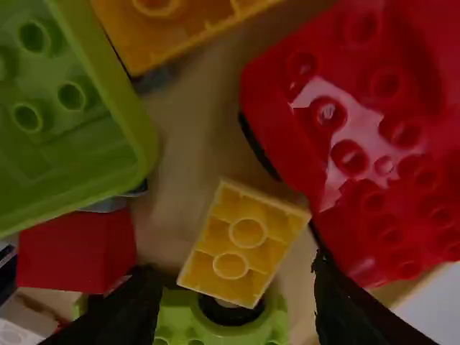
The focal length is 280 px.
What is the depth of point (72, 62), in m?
0.070
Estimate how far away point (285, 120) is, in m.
0.073
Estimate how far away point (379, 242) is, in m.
0.084
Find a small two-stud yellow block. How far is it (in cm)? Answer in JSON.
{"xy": [241, 245], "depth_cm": 8.8}
